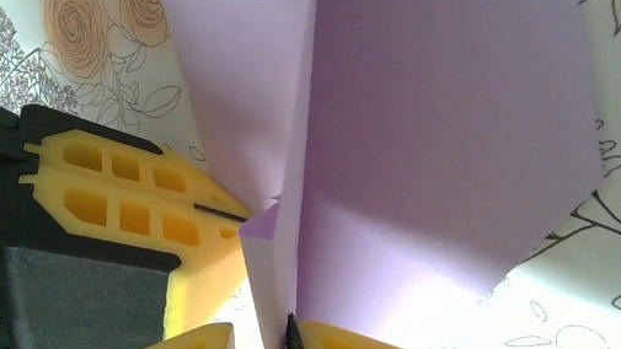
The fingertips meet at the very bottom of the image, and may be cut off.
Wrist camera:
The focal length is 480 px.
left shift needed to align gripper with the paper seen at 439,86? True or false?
False.
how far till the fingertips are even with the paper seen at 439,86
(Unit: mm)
Approx. 25 millimeters.
